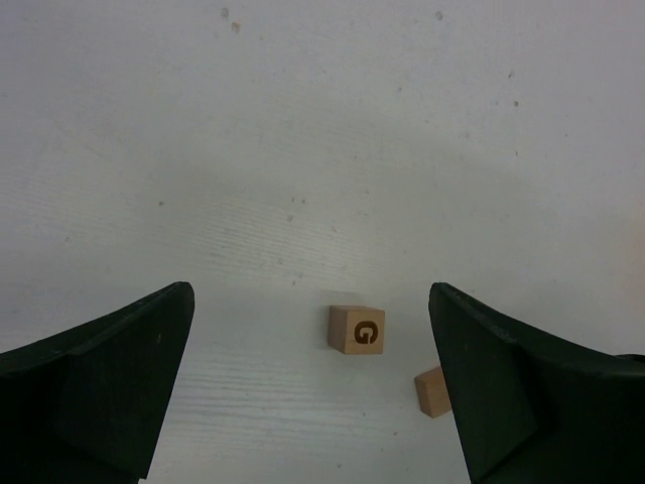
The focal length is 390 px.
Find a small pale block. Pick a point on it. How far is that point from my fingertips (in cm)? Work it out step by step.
Where the fingertips would meet: pixel (307, 310), depth ≈ 14.8 cm
Small pale block: pixel (357, 327), depth ≈ 26.6 cm
Ahead = object depth - fingertip depth = 26.6 - 14.8 = 11.8 cm
Right of the fingertips ≈ 2.7 cm
Down from the fingertips ≈ 3.1 cm
Straight-line distance = sqrt(ahead^2 + right^2 + down^2) = sqrt(11.8^2 + 2.7^2 + 3.1^2) = 12.5 cm
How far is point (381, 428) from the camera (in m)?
0.301
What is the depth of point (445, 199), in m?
0.332
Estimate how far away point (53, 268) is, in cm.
22.2
